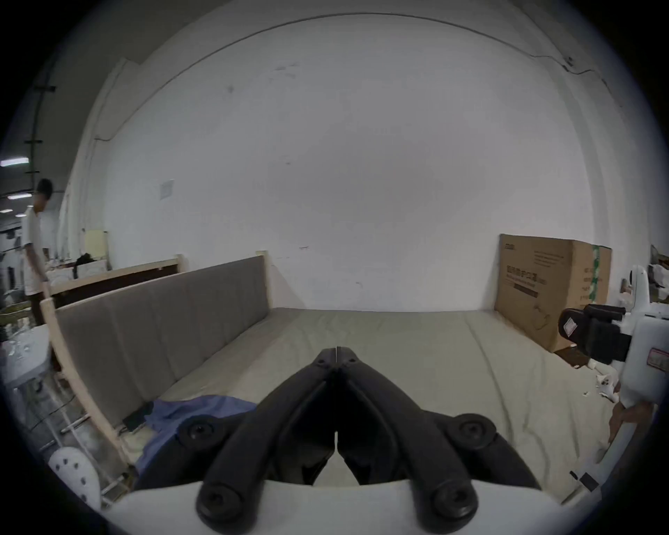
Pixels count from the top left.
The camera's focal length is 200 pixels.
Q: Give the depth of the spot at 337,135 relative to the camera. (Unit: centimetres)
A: 103.9 cm
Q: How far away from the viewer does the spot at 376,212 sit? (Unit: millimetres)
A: 1089 mm
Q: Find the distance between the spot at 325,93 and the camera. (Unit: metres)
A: 0.990 m
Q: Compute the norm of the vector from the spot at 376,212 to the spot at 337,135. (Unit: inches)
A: 21.5 in
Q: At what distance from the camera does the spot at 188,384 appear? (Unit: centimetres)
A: 47.4 cm
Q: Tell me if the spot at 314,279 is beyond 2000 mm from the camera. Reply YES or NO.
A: NO
